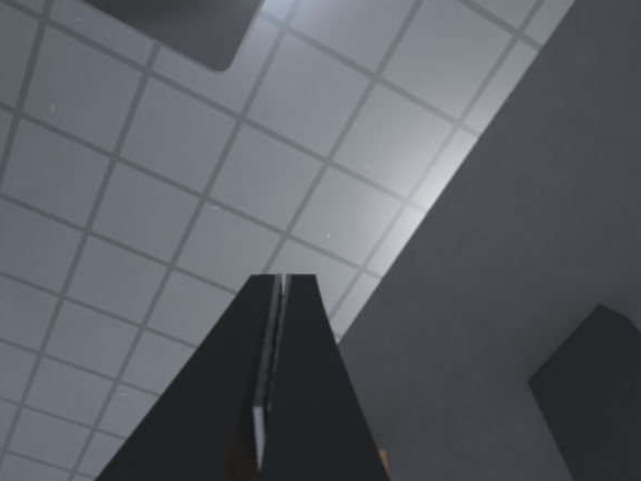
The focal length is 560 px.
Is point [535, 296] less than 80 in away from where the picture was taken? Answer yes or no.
yes
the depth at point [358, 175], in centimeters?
35.6 cm
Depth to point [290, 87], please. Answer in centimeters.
32.8 cm
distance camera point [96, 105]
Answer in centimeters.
33.2 cm
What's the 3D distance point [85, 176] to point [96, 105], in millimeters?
48 mm
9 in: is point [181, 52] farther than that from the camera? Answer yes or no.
yes
